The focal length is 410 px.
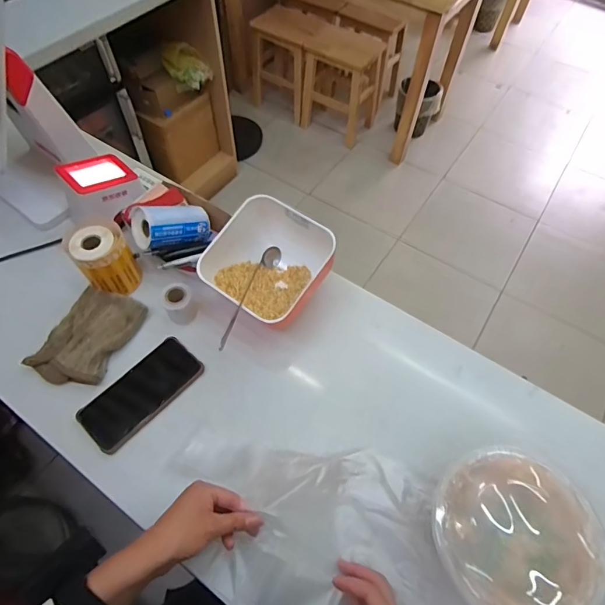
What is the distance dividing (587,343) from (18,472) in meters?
2.246

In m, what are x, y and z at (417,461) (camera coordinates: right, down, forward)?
(0.155, 0.215, 0.557)

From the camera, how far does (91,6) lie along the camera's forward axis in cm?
134.8

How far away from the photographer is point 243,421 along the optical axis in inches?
22.86

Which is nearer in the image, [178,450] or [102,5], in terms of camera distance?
[178,450]

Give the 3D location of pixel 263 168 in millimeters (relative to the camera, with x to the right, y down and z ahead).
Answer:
(-212, -725, 2219)

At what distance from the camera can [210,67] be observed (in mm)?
1728

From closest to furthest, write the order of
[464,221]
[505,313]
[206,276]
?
1. [206,276]
2. [505,313]
3. [464,221]

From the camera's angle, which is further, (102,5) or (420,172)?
(420,172)

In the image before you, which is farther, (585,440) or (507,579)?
(585,440)

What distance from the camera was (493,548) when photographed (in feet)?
1.363

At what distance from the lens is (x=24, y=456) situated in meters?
1.373

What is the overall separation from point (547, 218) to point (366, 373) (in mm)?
2038

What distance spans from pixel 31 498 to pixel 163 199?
124.1cm

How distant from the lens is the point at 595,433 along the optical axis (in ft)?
1.898

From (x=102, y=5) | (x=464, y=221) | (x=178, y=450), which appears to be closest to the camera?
(x=178, y=450)

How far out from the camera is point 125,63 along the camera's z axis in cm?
159.2

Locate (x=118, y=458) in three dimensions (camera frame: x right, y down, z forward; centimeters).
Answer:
(-24.0, 20.4, 53.7)

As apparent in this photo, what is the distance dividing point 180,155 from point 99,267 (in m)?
1.391

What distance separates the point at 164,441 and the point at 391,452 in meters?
0.307

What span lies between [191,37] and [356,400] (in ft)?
5.403

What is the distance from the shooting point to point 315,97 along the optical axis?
2.417 metres

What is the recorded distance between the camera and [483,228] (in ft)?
6.808
